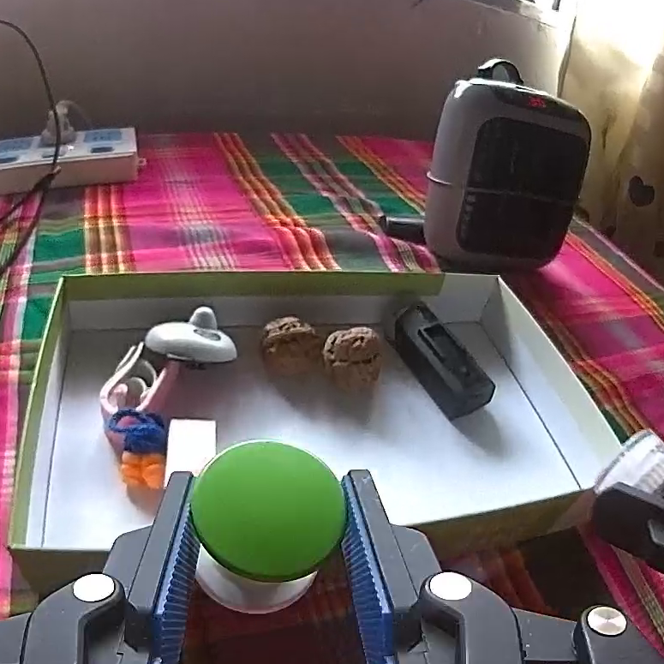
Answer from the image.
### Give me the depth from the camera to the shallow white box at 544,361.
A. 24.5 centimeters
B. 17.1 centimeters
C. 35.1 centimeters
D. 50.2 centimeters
A.

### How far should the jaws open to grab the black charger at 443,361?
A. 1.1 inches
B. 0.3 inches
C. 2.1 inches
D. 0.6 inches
A.

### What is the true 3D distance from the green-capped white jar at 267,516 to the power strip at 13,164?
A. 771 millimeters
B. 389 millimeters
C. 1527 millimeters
B.

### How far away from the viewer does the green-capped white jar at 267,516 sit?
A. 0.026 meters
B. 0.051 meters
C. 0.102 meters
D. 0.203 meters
C.

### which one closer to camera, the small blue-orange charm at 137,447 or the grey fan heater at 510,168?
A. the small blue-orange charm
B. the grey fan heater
A.

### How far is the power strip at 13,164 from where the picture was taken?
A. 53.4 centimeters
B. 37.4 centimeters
B.

